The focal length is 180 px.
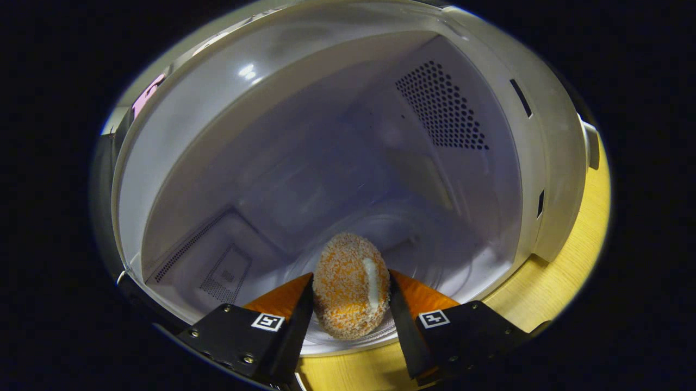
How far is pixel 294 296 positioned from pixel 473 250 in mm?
164

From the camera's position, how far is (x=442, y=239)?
16.5 centimetres

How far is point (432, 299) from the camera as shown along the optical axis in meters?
0.08

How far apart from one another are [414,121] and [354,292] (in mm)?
146

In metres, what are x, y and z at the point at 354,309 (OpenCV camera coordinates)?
(0.003, 0.080, 0.089)

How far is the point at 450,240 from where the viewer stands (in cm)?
15.7

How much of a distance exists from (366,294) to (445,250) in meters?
0.11

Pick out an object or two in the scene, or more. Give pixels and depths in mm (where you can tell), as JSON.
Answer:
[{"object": "microwave oven", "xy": [337, 136]}, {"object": "crumb-coated pastry", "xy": [350, 293], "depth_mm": 96}]

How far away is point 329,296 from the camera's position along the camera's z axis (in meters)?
0.10

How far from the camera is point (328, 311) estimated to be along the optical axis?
92mm

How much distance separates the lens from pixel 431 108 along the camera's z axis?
0.09 meters

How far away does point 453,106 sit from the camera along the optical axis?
0.07m

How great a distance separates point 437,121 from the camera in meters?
0.09

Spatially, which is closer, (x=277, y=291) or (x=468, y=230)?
(x=277, y=291)

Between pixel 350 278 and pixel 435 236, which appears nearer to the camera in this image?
pixel 350 278

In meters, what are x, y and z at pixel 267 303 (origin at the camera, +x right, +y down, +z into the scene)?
(-0.049, 0.071, 0.078)

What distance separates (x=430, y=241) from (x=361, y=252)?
0.10 meters

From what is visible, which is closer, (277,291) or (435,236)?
(277,291)
